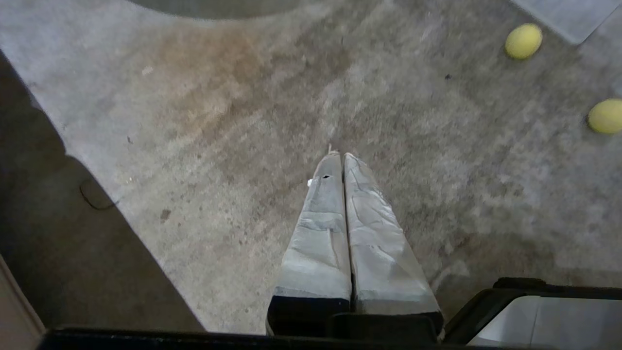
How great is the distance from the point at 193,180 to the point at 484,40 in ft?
2.376

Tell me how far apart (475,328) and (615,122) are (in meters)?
0.548

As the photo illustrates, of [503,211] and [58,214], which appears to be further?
[58,214]

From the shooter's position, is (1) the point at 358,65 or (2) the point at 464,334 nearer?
(2) the point at 464,334

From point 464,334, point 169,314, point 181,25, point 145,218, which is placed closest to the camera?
point 464,334

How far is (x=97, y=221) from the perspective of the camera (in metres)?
0.667

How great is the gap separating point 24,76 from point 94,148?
0.879ft

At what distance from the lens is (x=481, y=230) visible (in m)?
0.629

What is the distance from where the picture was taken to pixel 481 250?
621 millimetres

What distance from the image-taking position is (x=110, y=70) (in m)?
0.743

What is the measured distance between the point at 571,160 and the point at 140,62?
38.42 inches

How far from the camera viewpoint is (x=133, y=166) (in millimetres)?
689

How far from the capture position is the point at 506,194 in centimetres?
64.1

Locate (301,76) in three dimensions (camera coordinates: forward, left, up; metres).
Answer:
(0.714, 0.019, 0.231)

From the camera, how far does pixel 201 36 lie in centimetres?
74.9

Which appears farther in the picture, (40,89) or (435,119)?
(40,89)

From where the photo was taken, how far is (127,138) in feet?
2.309

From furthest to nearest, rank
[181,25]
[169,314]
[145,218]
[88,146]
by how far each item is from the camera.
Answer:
[181,25] → [88,146] → [145,218] → [169,314]

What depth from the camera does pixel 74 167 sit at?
69.6 centimetres

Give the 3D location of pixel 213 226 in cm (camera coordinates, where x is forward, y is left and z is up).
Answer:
(65.1, 20.0, -9.9)

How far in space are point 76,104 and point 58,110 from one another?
0.044 metres

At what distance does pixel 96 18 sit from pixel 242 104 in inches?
17.43

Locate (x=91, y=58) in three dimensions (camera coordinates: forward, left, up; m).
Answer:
(0.752, 0.521, 0.287)
